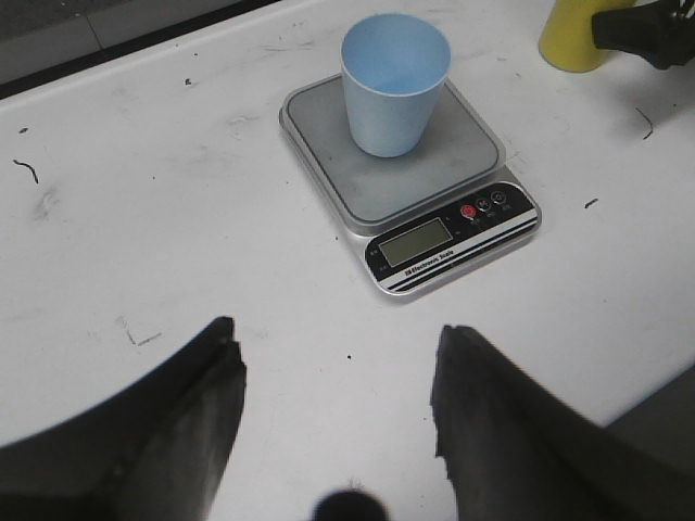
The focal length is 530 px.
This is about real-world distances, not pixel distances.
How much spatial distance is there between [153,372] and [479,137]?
1.251 ft

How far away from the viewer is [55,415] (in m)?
0.356

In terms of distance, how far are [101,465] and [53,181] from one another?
44.3 cm

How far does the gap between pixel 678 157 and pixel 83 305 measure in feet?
1.652

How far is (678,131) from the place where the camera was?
484mm

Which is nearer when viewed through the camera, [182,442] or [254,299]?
[182,442]

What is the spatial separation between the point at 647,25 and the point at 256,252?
1.139 ft

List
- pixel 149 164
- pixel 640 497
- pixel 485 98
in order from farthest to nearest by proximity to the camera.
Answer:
pixel 485 98 → pixel 149 164 → pixel 640 497

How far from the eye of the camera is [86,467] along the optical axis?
0.064 meters

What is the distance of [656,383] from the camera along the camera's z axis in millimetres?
374

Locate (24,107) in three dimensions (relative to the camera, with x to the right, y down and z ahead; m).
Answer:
(-0.291, -0.115, 0.483)

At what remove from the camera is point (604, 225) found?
1.429 feet

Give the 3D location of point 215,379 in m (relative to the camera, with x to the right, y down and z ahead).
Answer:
(-0.025, 0.026, 0.099)

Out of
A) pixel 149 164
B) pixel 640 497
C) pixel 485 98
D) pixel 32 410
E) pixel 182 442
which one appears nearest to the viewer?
pixel 640 497

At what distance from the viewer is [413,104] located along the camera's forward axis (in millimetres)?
350

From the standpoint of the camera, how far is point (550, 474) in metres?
0.073

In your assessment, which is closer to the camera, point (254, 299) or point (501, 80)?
point (254, 299)

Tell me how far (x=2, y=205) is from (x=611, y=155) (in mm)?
513

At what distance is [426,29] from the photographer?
37.0 centimetres

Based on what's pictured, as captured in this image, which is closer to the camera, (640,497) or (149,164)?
(640,497)

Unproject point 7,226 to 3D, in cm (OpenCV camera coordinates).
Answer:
(-27.0, -0.8, 42.5)

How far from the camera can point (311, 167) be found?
1.420ft

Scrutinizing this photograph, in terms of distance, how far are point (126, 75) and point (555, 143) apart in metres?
0.399
